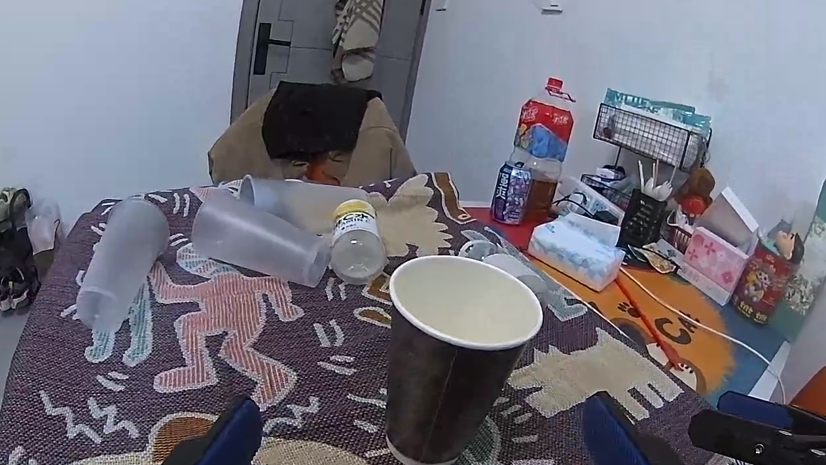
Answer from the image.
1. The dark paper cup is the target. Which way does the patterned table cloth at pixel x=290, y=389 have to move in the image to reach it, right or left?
right
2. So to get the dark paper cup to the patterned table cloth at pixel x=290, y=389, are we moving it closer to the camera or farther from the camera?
farther
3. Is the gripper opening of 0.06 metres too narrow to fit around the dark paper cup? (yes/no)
Yes.
